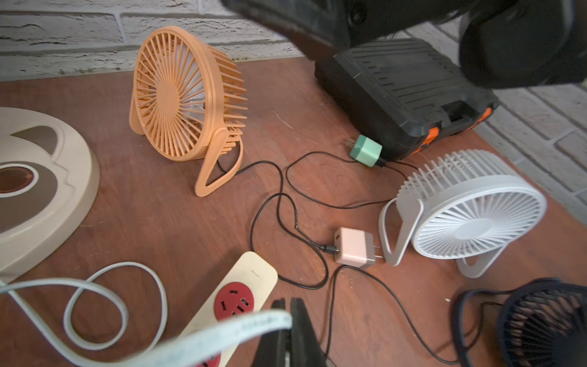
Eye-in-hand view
depth order the mint adapter at pixel column 364, row 154 vs the surface at column 354, row 352 - farther: the mint adapter at pixel column 364, row 154
sensor-to-power strip at pixel column 254, row 273 distance: 20.5 cm
distance from camera to the end red socket at pixel column 233, row 300: 18.7 cm
farthest of the surface at column 162, row 299 and the surface at column 185, row 223: the surface at column 185, row 223
